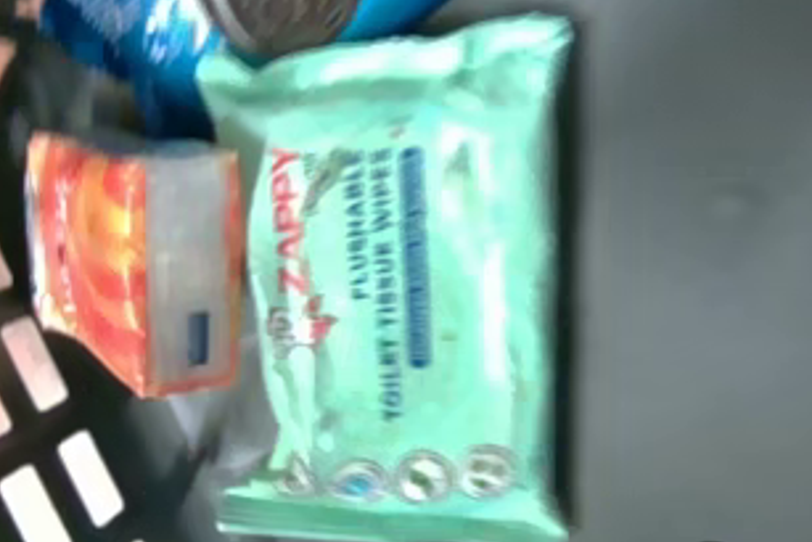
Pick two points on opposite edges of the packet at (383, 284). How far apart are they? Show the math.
Actual size ≈ 7.0 cm
Edges: (253, 283), (554, 286)
Size in pixels = √((554 - 253)² + (286 - 283)²) = 301 px
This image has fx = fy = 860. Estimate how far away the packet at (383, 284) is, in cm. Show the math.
Distance = focal length × actual size / size in pixels = 860 × 7.0 / 301 = 20.0 cm
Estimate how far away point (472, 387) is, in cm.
20.0
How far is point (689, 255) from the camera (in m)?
0.20
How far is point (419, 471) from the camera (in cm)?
20.2
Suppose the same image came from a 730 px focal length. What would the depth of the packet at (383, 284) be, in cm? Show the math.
Distance = focal length × actual size / size in pixels = 730 × 7.0 / 301 = 17.0 cm
